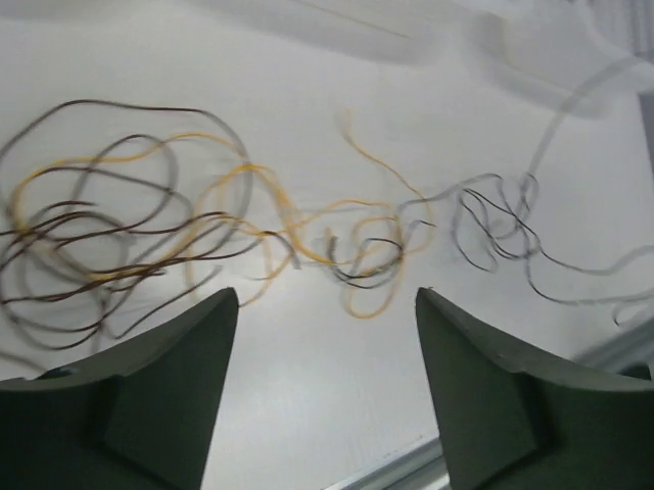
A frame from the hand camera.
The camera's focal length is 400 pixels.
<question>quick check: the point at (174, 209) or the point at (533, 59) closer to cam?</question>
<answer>the point at (174, 209)</answer>
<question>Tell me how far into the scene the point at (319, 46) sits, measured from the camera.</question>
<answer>0.333 m</answer>
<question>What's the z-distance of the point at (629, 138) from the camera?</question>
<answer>0.588 m</answer>
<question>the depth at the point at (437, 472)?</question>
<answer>0.357 m</answer>
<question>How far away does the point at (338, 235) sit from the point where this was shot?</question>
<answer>0.327 m</answer>
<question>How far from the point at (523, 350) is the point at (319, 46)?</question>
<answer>0.317 m</answer>
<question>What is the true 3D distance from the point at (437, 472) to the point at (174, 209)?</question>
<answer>0.316 m</answer>
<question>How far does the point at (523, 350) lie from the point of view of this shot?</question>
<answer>0.087 m</answer>
